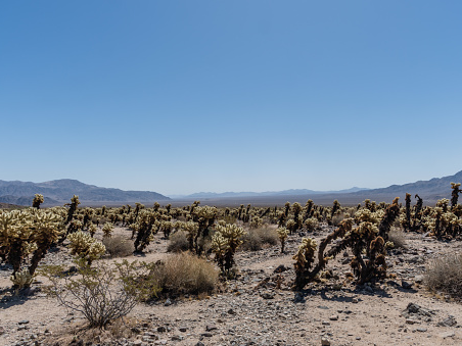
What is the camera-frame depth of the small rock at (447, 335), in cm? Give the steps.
Edge pixels: (439, 336), (455, 333)
Real size across the view ≈ 35.7 cm
Size in the image = sqrt((455 - 439)^2 + (336 - 333)^2) = 16 px
Focal length ≈ 280 px
Distance from the camera = focal length * real size / size in the image = 280 * 35.7 / 16 = 624.8 cm
